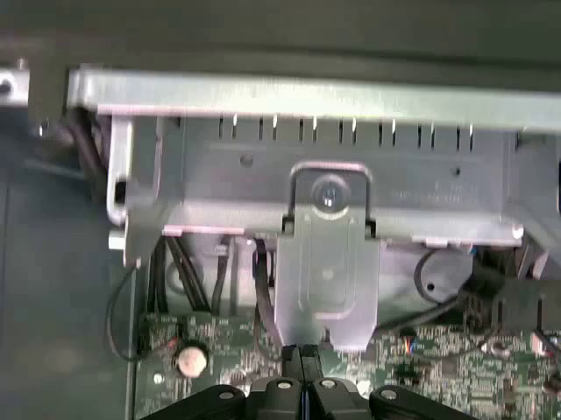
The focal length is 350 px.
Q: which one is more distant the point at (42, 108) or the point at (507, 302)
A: The point at (507, 302)
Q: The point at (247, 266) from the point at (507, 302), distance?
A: ~6.1 inches
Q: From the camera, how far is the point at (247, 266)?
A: ~9.7 inches
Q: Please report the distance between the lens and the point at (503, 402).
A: ~9.4 inches
